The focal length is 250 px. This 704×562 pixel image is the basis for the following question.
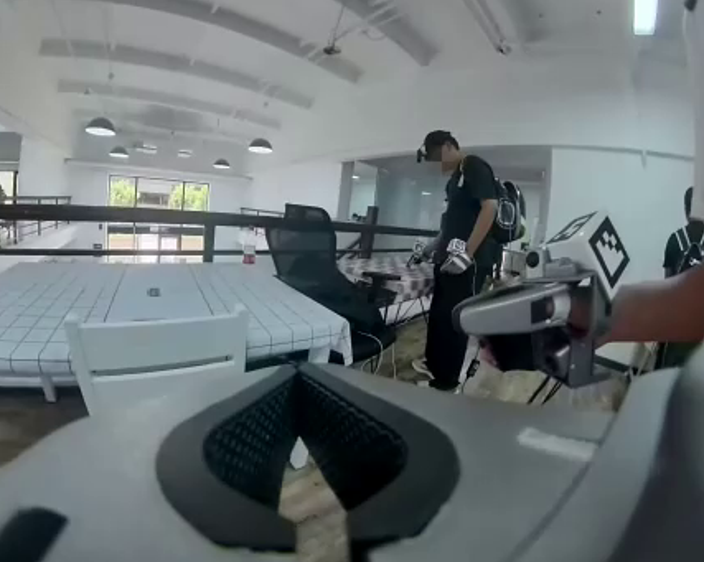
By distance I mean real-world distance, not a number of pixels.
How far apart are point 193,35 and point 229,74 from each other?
112.2 cm

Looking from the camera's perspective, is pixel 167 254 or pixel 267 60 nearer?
pixel 167 254

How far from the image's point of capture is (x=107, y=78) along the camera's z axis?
6.981ft

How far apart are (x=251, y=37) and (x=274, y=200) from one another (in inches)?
135.39

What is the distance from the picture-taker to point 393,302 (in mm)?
1463

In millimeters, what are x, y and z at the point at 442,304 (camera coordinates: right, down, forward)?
(549, 144, 1540)

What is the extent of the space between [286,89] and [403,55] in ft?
8.107

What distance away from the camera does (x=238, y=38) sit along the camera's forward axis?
7.863 feet

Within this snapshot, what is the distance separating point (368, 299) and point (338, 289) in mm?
231

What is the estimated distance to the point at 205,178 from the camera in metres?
4.865

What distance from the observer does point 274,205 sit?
5.381 meters

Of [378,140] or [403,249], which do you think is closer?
[403,249]

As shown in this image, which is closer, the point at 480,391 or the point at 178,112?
the point at 480,391

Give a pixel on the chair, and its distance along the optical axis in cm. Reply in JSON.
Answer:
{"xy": [157, 353], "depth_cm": 40.1}

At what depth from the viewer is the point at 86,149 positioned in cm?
304.2

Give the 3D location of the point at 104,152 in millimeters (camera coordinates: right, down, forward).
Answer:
(-5506, -2875, 3393)

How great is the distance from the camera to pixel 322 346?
769 millimetres

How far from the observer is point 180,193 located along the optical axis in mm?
4648
